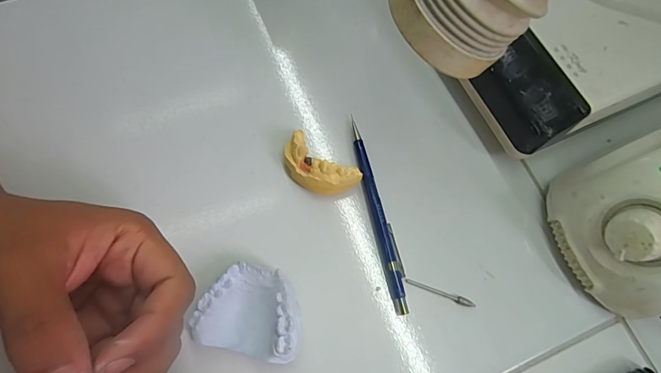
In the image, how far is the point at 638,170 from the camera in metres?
0.21

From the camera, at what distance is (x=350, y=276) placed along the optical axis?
247 millimetres

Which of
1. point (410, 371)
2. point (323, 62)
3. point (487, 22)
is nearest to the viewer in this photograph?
point (487, 22)

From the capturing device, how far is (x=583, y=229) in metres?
0.23

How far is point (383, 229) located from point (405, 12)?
0.446 feet

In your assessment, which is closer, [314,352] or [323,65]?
[314,352]

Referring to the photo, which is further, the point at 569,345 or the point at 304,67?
the point at 304,67

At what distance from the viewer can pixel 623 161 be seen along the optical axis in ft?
0.73

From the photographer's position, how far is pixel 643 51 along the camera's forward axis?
0.766 feet

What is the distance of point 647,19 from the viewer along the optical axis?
9.52 inches

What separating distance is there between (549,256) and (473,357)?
0.282ft

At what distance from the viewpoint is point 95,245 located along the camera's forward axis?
168mm

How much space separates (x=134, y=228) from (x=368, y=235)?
14.0cm

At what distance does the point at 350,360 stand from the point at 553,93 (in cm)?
20.2

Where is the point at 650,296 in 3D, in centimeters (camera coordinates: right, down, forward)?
(18.0, 6.2, 21.1)

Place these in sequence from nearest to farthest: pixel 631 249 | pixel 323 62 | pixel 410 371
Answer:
1. pixel 631 249
2. pixel 410 371
3. pixel 323 62

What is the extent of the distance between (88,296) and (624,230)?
0.28 meters

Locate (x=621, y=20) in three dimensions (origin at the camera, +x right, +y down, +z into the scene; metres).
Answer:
(0.186, -0.106, 0.240)

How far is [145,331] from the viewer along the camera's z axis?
0.14 m

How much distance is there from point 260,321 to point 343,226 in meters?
0.08

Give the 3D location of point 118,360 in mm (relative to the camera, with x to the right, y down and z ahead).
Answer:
(-78, 64, 137)

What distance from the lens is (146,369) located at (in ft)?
0.49
